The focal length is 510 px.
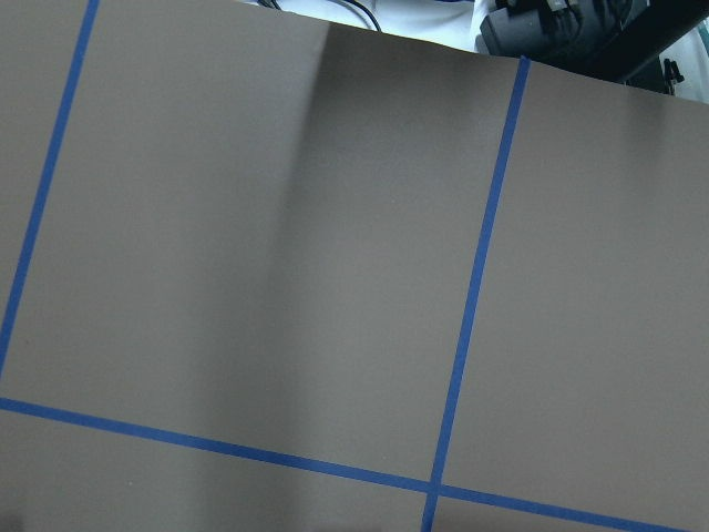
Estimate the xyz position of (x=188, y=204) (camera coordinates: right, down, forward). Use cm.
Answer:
(-14.9, -5.4, 46.0)

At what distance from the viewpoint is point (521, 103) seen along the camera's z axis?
474 mm

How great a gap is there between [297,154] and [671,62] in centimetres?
45.4

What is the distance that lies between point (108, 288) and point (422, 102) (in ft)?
1.083

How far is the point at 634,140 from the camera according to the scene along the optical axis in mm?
476

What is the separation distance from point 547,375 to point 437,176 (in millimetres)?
207

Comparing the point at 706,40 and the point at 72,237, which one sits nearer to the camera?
the point at 72,237

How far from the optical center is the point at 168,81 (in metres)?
0.464

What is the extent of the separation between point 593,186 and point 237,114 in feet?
1.094

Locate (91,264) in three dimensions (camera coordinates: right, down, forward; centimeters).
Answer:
(-23.5, 0.0, 45.5)

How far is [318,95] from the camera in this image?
0.468m

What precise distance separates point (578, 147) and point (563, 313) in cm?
15.4

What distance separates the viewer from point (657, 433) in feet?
1.524

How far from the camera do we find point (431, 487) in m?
0.456

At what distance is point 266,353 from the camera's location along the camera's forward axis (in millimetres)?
457

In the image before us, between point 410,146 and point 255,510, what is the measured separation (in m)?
0.354

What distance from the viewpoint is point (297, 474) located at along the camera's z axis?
453 millimetres

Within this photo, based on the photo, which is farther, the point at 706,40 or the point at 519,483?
the point at 706,40

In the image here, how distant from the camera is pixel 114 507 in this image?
17.58 inches

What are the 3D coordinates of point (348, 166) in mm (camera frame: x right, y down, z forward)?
(-6, -89, 466)
